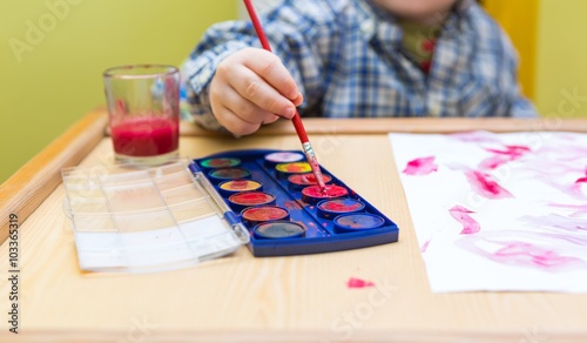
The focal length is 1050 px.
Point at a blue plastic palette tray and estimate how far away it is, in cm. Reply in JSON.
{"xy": [299, 209], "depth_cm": 61.3}
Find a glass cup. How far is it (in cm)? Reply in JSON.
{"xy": [143, 113], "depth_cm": 74.3}
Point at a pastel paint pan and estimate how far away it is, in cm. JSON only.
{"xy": [278, 230], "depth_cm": 57.6}
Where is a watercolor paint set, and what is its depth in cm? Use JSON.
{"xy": [214, 212], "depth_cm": 61.5}
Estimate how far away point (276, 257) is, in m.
0.56
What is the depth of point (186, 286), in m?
0.54
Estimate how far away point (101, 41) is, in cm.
98.5
